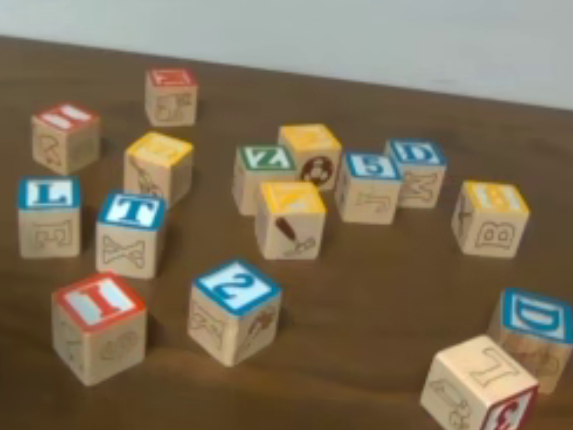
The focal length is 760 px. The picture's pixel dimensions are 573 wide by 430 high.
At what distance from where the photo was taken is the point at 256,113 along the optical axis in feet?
1.80

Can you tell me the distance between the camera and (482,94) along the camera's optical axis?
24.58 inches

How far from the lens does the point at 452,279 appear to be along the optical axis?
0.42 metres

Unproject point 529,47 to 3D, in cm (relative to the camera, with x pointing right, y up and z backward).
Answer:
(18.7, 13.0, -60.3)

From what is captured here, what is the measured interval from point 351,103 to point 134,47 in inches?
7.22

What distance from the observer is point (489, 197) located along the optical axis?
1.421 feet

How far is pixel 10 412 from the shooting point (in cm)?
29.8

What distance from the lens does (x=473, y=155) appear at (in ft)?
1.77

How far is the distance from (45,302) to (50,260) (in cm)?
3.2

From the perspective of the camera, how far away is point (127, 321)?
1.019 ft

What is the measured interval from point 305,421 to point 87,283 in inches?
4.26

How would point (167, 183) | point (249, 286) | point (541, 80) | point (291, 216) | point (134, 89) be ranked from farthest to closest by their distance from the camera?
point (541, 80) > point (134, 89) > point (167, 183) > point (291, 216) > point (249, 286)

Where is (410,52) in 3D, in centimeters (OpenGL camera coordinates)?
(9.7, 12.9, -60.7)

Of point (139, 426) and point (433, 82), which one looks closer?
point (139, 426)

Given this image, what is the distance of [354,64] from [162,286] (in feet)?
1.01

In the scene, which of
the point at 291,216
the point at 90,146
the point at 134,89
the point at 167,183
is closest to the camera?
the point at 291,216

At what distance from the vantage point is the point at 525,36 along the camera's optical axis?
0.60 metres

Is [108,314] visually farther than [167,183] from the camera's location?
No

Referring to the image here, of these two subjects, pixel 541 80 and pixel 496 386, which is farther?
pixel 541 80

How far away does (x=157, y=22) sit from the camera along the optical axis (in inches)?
23.54

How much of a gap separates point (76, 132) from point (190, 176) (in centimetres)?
7.5

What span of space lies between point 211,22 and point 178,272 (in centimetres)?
28.0

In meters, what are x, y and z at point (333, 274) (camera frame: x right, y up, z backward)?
(0.023, -0.031, -0.403)
